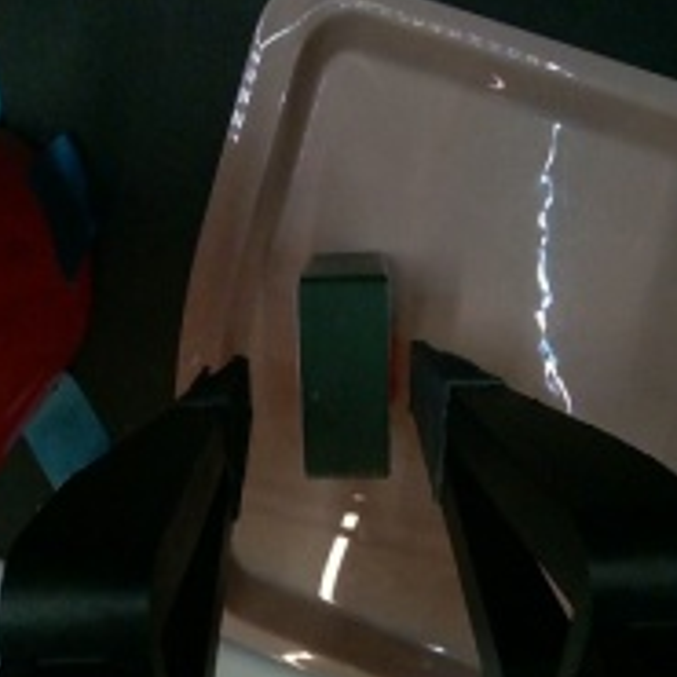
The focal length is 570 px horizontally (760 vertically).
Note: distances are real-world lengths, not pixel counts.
straight-line distance the spot at pixel (440, 115) to the spot at pixel (645, 411) - 0.092 meters
the pink tray at (583, 243) z distance from camera - 0.173 meters
distance between the spot at pixel (118, 137) and the spot at pixel (382, 265) - 0.090 meters
